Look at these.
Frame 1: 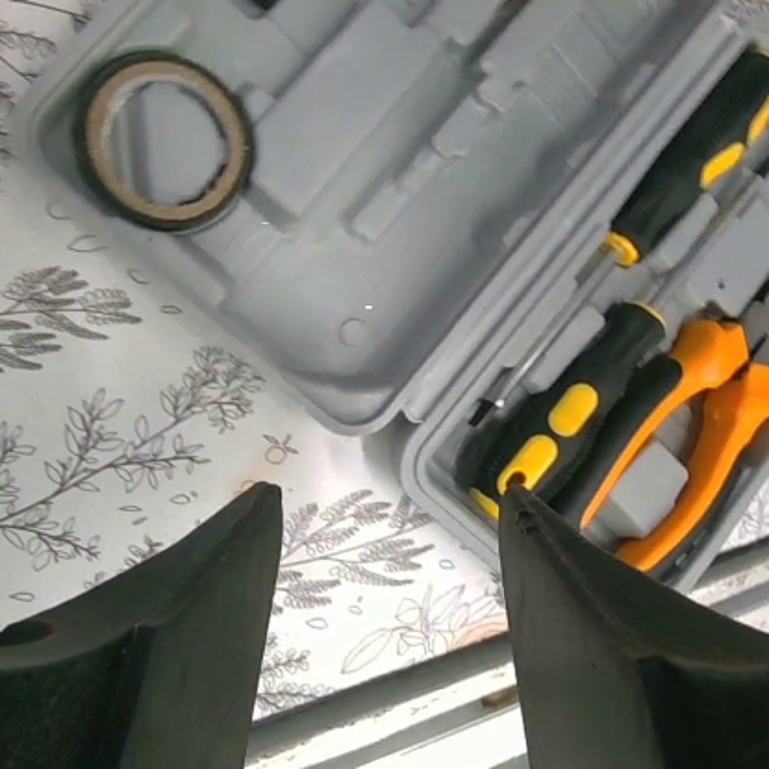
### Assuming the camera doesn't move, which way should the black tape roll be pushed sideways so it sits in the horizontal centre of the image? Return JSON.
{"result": "right"}

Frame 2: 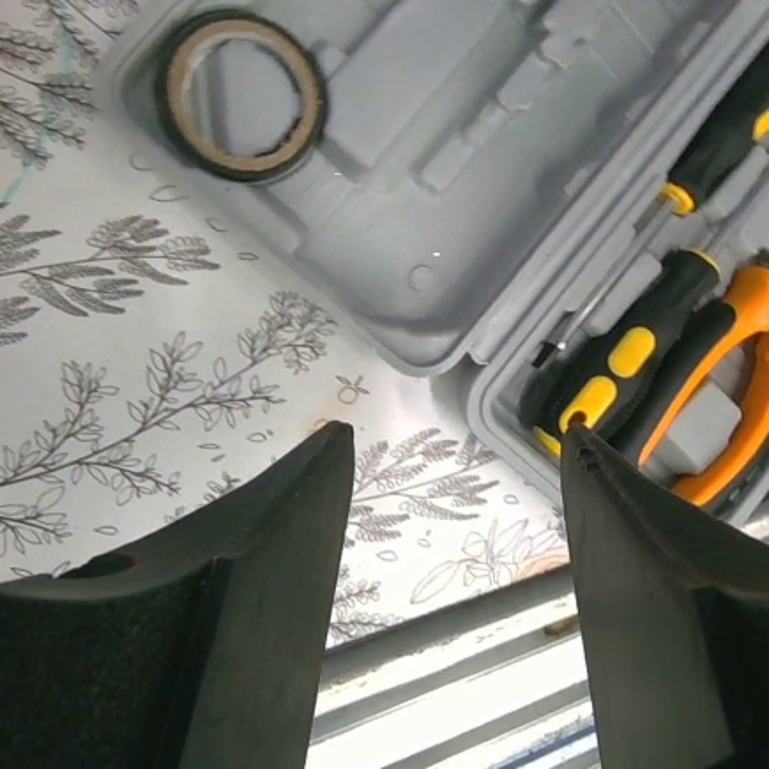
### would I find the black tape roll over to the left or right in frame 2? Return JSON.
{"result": "left"}

